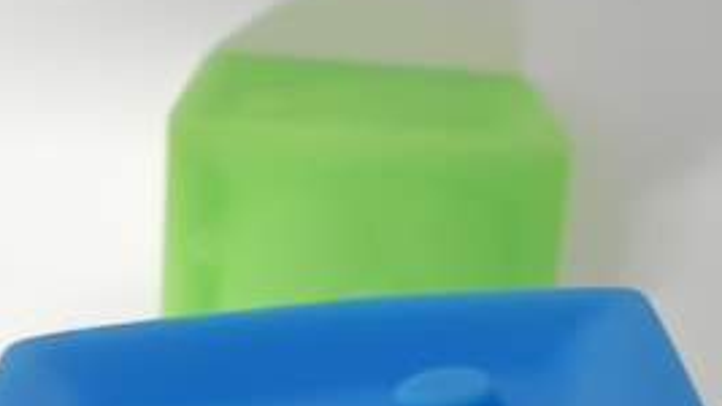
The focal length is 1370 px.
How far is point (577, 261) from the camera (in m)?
0.235
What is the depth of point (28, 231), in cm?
23.5
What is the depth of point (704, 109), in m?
0.227
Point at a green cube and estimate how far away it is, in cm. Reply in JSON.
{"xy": [328, 182], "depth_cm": 17.9}
